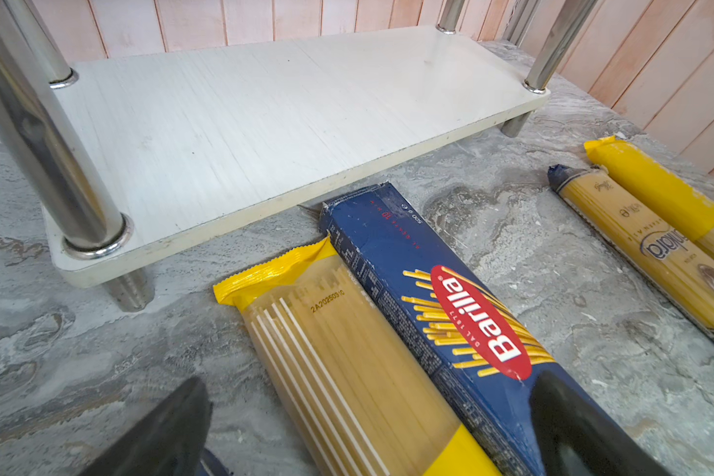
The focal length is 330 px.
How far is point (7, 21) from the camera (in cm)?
10.9
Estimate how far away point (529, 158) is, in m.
0.436
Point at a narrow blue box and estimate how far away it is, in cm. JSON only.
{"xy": [484, 360], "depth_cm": 20.4}
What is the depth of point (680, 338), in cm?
29.4
